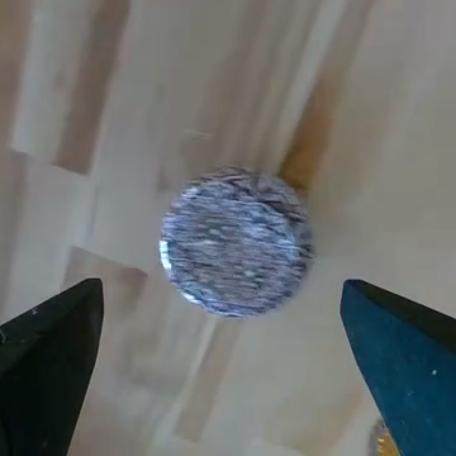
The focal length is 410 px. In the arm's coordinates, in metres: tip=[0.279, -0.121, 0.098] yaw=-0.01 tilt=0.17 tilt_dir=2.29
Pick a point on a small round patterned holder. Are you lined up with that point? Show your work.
Small round patterned holder: pixel (236, 241)
Going straight down, the gripper lands at: (226, 246)
Offset right in the picture ≈ 0.004 m
Offset up in the picture ≈ 0.003 m
Picture right, in the arm's axes = (cos(yaw), sin(yaw)) = (cos(-0.01), sin(-0.01)) = (1.000, -0.010)
Picture up, in the arm's axes = (-sin(yaw), cos(yaw)) = (0.010, 1.000)
Move = offset right × picture right + offset up × picture up = 0.004 × (1.000, -0.010) + 0.003 × (0.010, 1.000) = (0.004, 0.003) m
Goal = tip + move = (0.279, -0.121) + (0.004, 0.003) = (0.283, -0.118) m
Distance to move = √(0.004² + 0.003²) = 0.005 m
Lined up (within 0.02 m)? 0.005 < 0.02, so yes
